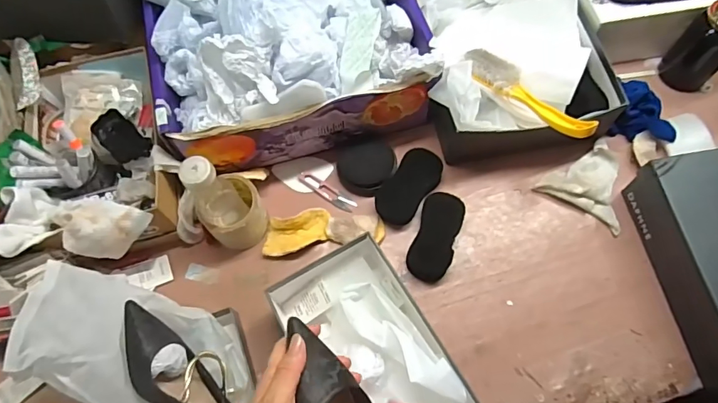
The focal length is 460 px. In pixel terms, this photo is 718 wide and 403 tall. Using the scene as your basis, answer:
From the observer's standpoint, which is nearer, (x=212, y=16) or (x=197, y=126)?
(x=197, y=126)

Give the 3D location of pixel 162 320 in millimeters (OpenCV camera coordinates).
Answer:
(-255, 155, 595)

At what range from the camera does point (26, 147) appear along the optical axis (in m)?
0.62

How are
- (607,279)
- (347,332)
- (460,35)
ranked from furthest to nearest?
(460,35) > (607,279) > (347,332)

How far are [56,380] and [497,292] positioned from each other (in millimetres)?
565

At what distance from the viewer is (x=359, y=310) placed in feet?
1.96

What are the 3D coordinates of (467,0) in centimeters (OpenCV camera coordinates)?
(19.1, -35.5, 81.8)

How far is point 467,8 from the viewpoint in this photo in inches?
32.18

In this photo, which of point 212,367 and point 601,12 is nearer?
point 212,367

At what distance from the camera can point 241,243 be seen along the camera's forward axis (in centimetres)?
68.1

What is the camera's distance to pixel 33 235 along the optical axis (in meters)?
0.59

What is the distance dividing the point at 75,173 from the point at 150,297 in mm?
199

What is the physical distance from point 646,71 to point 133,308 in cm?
88.7

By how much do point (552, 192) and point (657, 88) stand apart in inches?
10.22

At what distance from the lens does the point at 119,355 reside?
537mm

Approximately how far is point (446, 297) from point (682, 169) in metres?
0.35

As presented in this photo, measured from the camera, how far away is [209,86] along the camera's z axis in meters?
0.63

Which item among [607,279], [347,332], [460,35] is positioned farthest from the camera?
[460,35]

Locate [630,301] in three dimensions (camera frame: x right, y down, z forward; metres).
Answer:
(0.376, 0.139, 0.647)

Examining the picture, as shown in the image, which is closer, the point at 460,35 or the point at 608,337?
the point at 608,337

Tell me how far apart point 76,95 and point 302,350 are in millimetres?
605

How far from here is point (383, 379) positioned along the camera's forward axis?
58.3cm

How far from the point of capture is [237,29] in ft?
2.12
